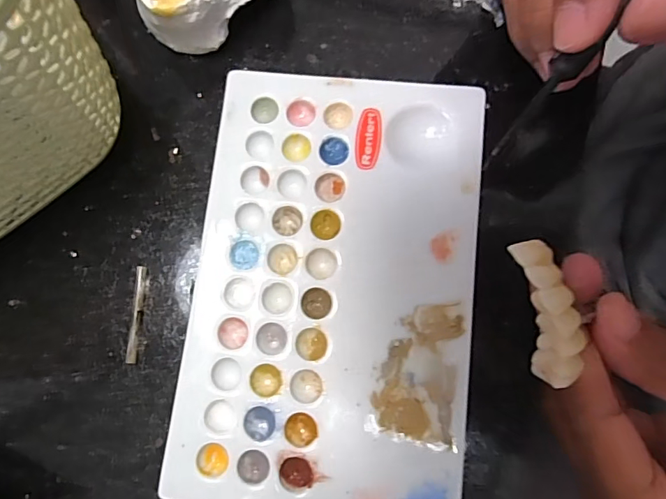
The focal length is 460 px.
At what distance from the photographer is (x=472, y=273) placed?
161mm

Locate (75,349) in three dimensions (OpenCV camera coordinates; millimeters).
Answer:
(-95, 37, 159)

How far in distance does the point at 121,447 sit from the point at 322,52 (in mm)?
168

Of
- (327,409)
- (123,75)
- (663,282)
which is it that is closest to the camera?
(327,409)

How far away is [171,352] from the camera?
0.16 m

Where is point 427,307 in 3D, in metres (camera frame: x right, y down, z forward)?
(0.030, 0.020, 0.158)

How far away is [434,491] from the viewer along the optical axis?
0.14m

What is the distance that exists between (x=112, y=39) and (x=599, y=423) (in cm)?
23.0

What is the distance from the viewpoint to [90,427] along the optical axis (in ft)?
0.50

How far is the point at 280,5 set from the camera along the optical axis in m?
0.19

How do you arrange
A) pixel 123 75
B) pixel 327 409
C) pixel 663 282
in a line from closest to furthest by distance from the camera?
pixel 327 409, pixel 123 75, pixel 663 282

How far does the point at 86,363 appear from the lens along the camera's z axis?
0.16 m

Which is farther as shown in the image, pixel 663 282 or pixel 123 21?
pixel 663 282

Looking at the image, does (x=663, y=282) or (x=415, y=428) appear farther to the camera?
(x=663, y=282)

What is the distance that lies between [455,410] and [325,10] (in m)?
0.16

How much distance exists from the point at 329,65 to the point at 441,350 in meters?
0.12

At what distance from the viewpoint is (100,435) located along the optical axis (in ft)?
0.50

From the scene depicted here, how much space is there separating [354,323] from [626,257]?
29.0cm

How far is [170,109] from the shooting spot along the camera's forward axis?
0.598 ft

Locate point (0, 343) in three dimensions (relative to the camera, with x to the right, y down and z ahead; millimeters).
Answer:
(-125, 36, 158)

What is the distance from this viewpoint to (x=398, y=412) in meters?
0.15

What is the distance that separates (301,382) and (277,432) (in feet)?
0.06

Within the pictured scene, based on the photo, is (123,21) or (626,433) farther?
(123,21)
